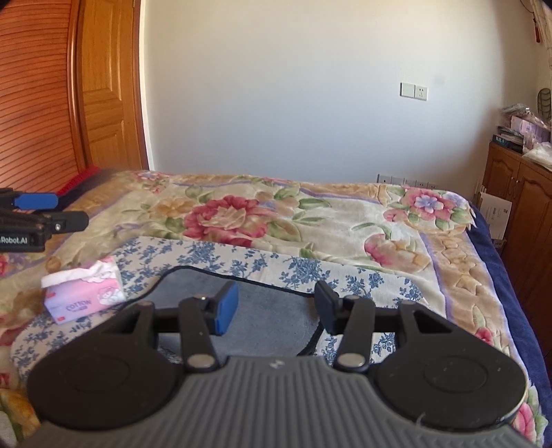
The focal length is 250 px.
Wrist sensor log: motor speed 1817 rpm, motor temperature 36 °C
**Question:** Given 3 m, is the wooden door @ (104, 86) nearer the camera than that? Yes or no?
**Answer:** Yes.

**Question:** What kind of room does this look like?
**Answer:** A bedroom

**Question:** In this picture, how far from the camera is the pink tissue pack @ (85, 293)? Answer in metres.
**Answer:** 0.32

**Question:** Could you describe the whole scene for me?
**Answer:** A bed with a patterned floral cover fills much of the view, with a dark grey cloth spread on it and a pink and white pack to the left. Behind it are a plain pale wall, a tall wooden door or cupboard on the left, and a wooden cabinet with items on top on the right. Black gripper parts show at the bottom of the picture.

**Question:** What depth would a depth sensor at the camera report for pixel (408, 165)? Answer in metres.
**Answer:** 1.42

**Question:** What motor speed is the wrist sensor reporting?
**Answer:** 1817 rpm

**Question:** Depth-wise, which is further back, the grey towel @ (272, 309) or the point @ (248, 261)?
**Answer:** point @ (248, 261)

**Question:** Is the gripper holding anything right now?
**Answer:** No, the gripper's jaws are open and nothing appears to be held between them.

